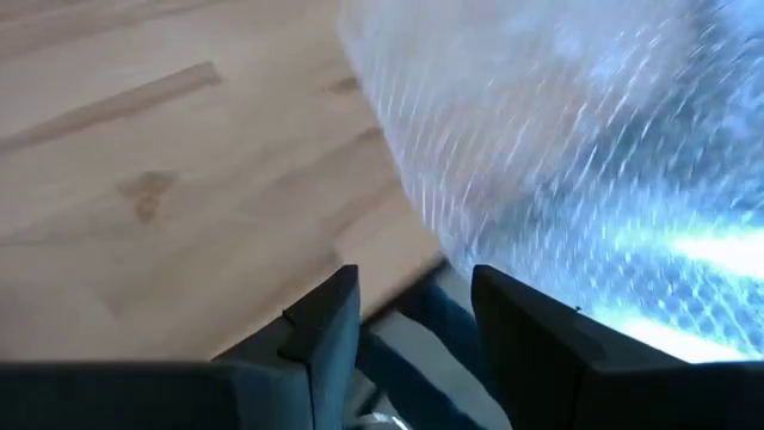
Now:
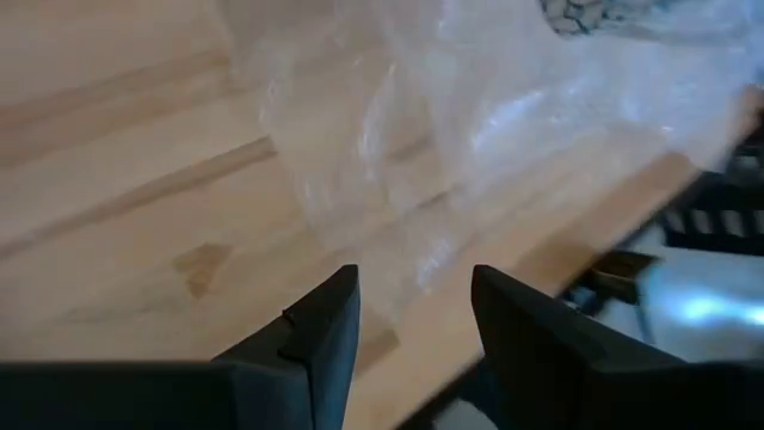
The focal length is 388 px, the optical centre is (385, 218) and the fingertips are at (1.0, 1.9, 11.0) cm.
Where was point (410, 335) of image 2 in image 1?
[351, 252]
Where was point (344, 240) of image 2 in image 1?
[287, 168]
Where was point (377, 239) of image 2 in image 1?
[319, 167]
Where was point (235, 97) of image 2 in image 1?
[168, 18]
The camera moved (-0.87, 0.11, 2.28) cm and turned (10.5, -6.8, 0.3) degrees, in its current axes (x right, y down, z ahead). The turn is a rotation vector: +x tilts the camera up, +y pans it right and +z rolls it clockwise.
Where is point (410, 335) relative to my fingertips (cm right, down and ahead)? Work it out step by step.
Same point in image 1: (351, 252)
Lens distortion: small
With the camera's turn undone = (351, 252) rotated by (-10.5, 6.8, -0.3) degrees = (397, 326)
Parallax in x = 397 - 410 = -13 px
Pixels from centre = 397 - 385 = 12 px
Depth = (focal length * move right - pixels from centre * move ahead) / parallax = (388 * (-0.87) - 12 * 2.28) / (-13) = (-337.56 - 27.36) / (-13) = -364.92 / (-13) = 28.1 cm
Right of the camera = (x - centre x) * depth / focal length = (410 - 385) * 28.1 / 388 = 1.8 cm
Down from the camera = (y - centre y) * depth / focal length = (335 - 218) * 28.1 / 388 = 8.5 cm
Offset = (right, down, depth) - fingertips = (1.8, 8.5, 28.1) - (1.0, 1.9, 11.0) = (0.8, 6.6, 17.1) cm
Between the fingers? no
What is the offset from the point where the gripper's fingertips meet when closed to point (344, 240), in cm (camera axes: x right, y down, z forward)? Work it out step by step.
Same point in image 1: (287, 168)
Lens distortion: small
With the camera's turn undone = (287, 168) rotated by (-10.5, 6.8, -0.3) degrees = (335, 240)
Parallax in x = 335 - 344 = -9 px, too small to triangulate
Depth: about 26.5 cm
Right of the camera = (x - centre x) * depth / focal length = (344 - 385) * 26.5 / 388 = -2.8 cm
Down from the camera = (y - centre y) * depth / focal length = (240 - 218) * 26.5 / 388 = 1.5 cm
Offset = (right, down, depth) - fingertips = (-2.8, 1.5, 26.5) - (1.0, 1.9, 11.0) = (-3.8, -0.4, 15.5) cm
Between the fingers? no
